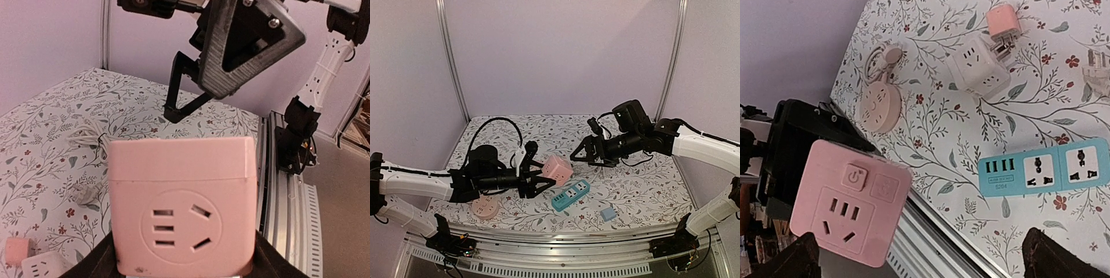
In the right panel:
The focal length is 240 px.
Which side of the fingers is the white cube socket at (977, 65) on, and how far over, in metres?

right by 0.071 metres

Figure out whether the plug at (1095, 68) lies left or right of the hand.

right

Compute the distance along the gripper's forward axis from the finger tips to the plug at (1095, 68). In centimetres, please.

around 14.1 centimetres

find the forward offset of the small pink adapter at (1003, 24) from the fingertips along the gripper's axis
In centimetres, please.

around 25.3 centimetres

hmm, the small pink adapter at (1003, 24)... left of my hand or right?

right

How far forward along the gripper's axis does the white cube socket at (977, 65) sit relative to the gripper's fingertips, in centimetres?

around 21.7 centimetres

